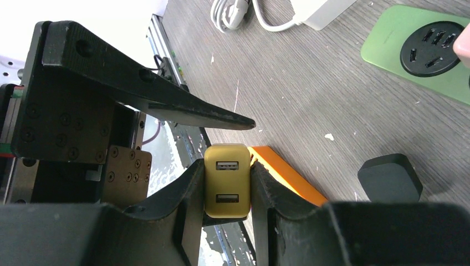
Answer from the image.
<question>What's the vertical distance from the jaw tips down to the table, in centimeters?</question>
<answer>about 14.6 centimeters</answer>
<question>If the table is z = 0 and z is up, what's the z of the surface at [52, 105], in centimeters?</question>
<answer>about 23.5 centimeters</answer>
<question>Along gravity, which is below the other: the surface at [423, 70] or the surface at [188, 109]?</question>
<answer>the surface at [423, 70]</answer>
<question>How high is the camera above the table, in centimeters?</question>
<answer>about 23.3 centimeters</answer>
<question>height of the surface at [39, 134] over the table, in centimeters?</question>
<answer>about 23.8 centimeters</answer>
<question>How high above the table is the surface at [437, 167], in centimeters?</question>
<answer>about 0.0 centimeters</answer>
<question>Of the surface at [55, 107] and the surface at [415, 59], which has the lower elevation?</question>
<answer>the surface at [415, 59]</answer>
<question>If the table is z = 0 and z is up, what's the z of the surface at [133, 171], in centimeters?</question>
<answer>about 18.9 centimeters</answer>
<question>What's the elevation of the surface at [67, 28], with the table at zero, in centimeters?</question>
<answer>about 23.1 centimeters</answer>
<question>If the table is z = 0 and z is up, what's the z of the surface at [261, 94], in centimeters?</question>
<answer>about 0.0 centimeters</answer>
